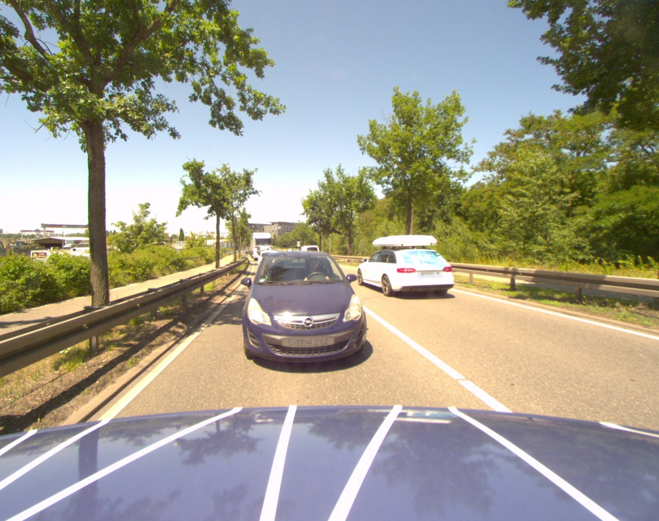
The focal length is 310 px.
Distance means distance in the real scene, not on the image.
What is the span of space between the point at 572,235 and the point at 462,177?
25.5 ft

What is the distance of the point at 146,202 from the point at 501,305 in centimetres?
2244

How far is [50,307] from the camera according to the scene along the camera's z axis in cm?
743

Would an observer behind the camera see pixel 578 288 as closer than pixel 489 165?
Yes

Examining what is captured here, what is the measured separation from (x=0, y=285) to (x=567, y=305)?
13535 mm

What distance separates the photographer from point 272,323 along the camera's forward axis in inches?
147

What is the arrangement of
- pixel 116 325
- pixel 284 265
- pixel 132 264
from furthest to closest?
pixel 132 264 → pixel 284 265 → pixel 116 325

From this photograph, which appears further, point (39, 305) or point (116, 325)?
point (39, 305)

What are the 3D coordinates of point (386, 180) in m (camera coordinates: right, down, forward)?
(2.90, -4.40, 17.35)

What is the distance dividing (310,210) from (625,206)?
30.0 meters

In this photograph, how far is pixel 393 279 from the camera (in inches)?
349

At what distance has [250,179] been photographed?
91.5 ft

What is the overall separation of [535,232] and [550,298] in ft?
42.2

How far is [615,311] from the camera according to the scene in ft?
24.5

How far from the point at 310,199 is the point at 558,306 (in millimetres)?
36183

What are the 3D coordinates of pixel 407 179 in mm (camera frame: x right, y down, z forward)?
(4016, -4405, 17325)

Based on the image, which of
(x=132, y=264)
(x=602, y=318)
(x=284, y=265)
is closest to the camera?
(x=284, y=265)

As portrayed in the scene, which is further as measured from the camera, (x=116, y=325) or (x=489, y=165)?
(x=489, y=165)

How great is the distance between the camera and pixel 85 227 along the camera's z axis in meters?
4.75

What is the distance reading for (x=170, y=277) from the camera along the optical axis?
1597cm

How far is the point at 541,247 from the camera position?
1950cm

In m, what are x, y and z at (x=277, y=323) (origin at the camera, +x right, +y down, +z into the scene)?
(-0.67, 0.76, 3.73)

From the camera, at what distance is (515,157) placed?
23.8 metres
